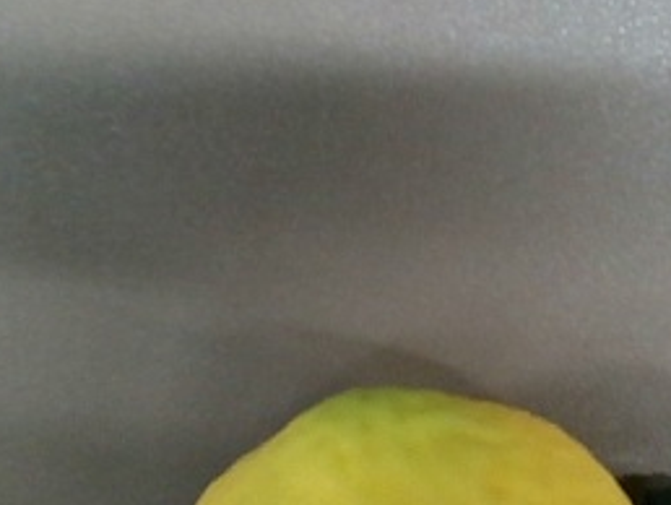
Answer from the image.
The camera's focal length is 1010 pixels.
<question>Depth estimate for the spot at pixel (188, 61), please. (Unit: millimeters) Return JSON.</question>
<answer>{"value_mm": 144}</answer>
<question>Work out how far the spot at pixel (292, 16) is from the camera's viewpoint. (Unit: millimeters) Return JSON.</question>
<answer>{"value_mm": 140}</answer>
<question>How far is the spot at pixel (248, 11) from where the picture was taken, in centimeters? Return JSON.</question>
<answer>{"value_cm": 14.1}</answer>
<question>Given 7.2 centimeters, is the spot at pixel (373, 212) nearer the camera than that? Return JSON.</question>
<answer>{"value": false}</answer>
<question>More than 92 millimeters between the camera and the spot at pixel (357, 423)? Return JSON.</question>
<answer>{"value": true}</answer>
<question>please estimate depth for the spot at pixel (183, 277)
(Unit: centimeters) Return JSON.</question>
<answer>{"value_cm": 14.9}</answer>
